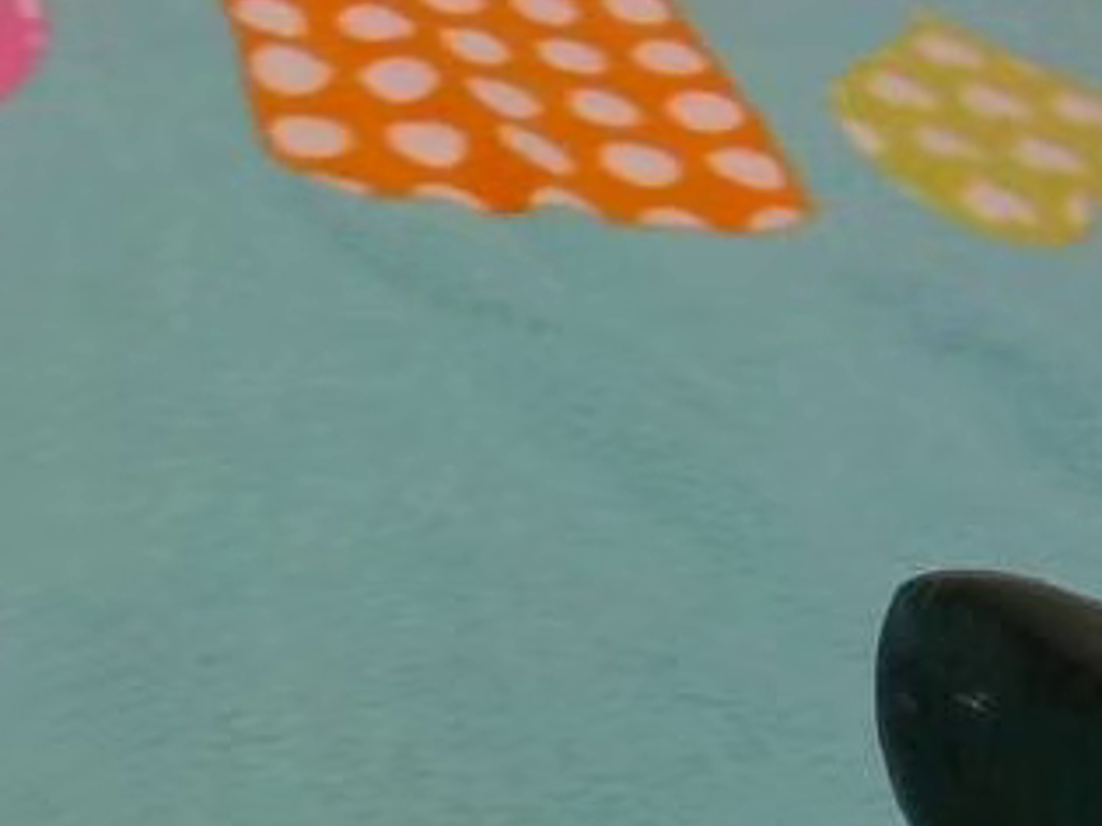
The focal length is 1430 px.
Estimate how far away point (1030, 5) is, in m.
0.473
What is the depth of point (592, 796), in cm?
21.2
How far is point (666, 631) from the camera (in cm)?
24.0
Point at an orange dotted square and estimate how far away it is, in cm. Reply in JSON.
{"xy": [495, 85], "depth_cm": 36.4}
